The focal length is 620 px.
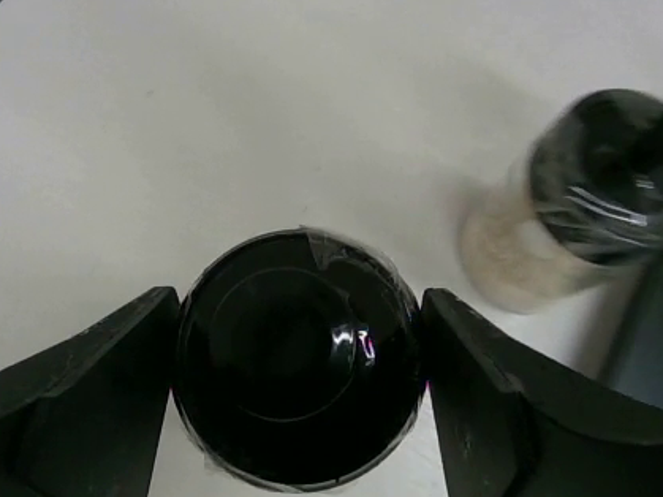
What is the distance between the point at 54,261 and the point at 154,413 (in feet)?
0.638

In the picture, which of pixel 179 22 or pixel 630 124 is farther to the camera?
pixel 179 22

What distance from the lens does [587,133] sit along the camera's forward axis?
0.724 feet

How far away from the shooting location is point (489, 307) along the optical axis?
314mm

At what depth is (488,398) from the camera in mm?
93

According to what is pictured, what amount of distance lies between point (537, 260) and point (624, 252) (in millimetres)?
39

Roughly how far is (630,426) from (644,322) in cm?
28.6

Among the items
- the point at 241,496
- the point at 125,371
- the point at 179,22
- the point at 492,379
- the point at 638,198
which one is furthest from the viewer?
the point at 179,22

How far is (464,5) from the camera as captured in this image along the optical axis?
14.54 inches

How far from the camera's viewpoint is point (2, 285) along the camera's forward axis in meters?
0.289

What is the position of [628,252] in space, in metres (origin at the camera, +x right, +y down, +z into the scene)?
(0.106, 0.001, 0.221)

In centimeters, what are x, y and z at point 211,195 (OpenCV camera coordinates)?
(-6.2, -2.7, 31.5)

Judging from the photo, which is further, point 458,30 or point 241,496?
point 458,30

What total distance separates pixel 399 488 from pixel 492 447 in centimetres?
20.7

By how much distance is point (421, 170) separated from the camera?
1.090ft

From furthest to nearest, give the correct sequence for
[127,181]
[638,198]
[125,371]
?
[127,181]
[638,198]
[125,371]

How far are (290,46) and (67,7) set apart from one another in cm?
12.7

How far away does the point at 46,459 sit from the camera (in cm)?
8.0

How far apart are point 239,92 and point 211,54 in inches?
1.13

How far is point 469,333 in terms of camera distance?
111 mm

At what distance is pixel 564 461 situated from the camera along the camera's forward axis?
65 mm

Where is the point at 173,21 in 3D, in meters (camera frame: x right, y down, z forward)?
(-0.090, -0.129, 0.344)
